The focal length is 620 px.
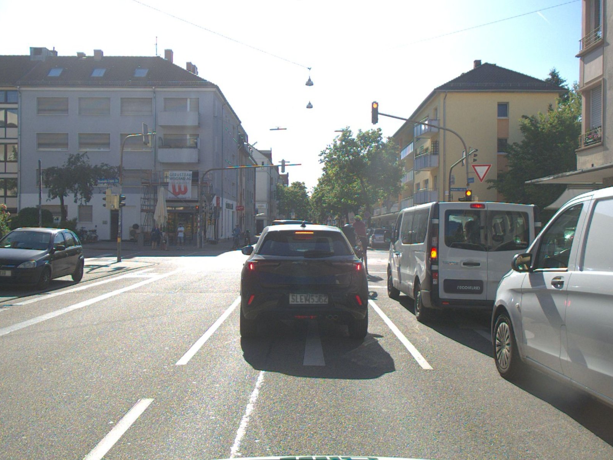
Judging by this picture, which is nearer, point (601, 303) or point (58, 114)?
point (601, 303)

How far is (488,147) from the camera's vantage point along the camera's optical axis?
166ft

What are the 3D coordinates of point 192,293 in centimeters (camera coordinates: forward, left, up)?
(1430, 265, -140)

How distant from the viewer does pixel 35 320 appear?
10.2 meters

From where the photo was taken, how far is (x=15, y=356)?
7278 mm

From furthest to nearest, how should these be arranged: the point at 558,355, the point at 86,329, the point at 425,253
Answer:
1. the point at 425,253
2. the point at 86,329
3. the point at 558,355

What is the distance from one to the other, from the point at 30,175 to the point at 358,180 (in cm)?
3068

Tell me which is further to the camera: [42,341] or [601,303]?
[42,341]

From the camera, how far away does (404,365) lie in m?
7.01

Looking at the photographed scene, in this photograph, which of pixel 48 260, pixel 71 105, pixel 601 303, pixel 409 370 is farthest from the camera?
pixel 71 105

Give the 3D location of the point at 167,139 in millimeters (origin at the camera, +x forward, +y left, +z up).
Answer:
(50728, 11458, 7072)

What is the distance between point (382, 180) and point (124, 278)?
40842 mm

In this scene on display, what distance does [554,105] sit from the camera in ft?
165

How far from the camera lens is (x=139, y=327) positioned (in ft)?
31.0

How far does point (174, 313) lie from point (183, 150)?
3972 centimetres

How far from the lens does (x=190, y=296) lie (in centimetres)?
1363

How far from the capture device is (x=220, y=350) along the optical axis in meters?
7.62

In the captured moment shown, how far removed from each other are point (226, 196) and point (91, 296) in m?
44.9

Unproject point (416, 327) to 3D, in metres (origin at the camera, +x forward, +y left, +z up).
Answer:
(9.68, -1.71, -1.44)

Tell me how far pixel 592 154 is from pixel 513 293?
13476 mm

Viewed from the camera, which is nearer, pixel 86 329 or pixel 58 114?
pixel 86 329

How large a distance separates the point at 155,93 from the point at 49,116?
353 inches

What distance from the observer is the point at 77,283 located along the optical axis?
17165mm
